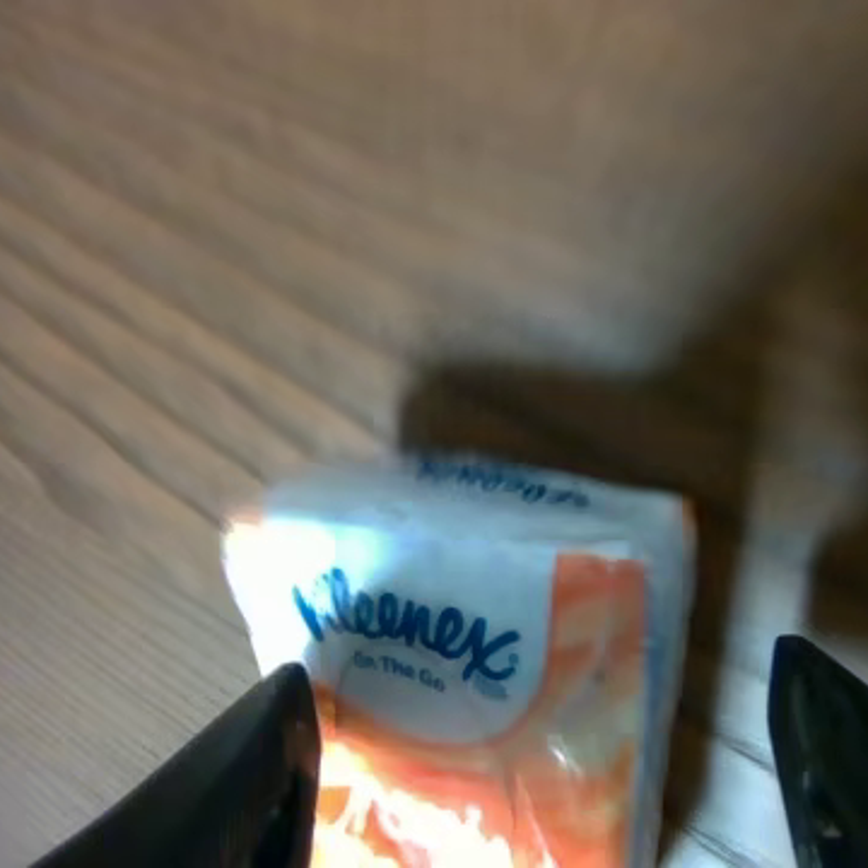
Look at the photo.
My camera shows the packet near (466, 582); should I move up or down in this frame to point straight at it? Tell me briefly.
I'd say up.

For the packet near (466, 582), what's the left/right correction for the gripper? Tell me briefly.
Maybe 0.006 m to the left.

